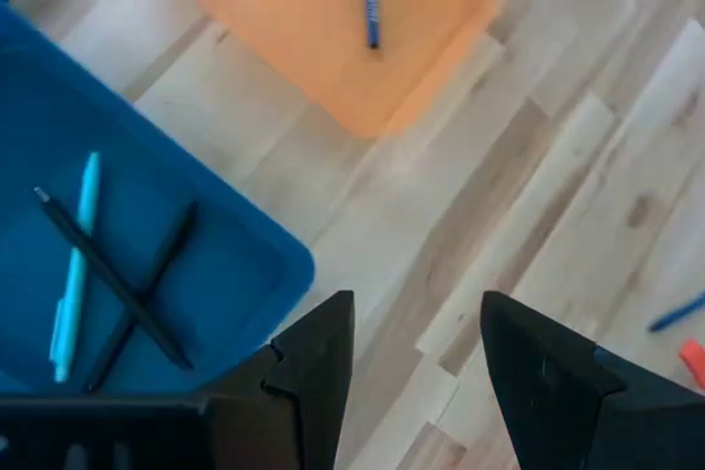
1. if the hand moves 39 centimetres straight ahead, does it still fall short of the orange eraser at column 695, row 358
no
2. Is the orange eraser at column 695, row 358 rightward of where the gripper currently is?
yes
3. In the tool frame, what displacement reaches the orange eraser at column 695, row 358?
right 28.2 centimetres; down 18.7 centimetres; forward 24.0 centimetres
